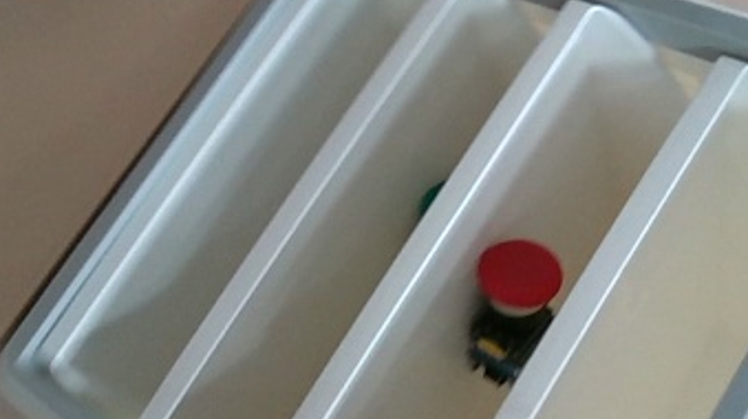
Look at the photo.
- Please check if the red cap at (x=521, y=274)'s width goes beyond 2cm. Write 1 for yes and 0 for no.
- 1
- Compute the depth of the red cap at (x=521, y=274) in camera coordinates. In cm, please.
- 39cm, roughly.
